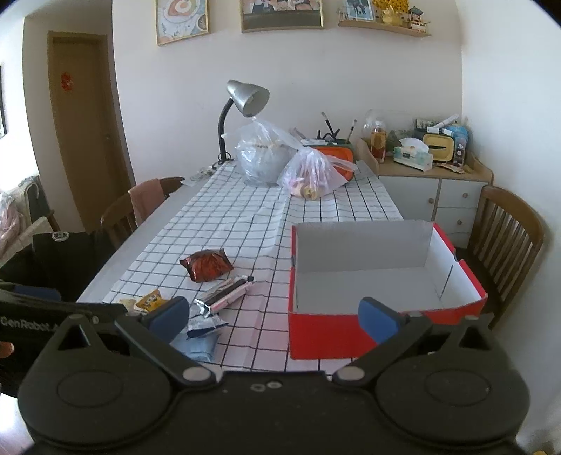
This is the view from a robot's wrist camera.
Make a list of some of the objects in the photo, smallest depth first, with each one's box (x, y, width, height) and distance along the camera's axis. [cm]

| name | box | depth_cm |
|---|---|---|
| silver snack package | [194, 275, 60, 43] | 41.2 |
| red cardboard box | [288, 220, 199, 139] | 48.5 |
| red snack bag | [180, 249, 54, 34] | 49.0 |
| clear plastic bag | [277, 147, 81, 53] | 77.2 |
| silver desk lamp | [218, 80, 52, 84] | 85.8 |
| clear plastic bag | [223, 118, 78, 68] | 87.2 |
| wooden chair | [101, 177, 83, 72] | 89.3 |
| tissue box | [393, 147, 40, 25] | 96.0 |
| white drawer cabinet | [379, 176, 60, 45] | 96.0 |
| plastic bottle | [370, 120, 17, 43] | 96.2 |

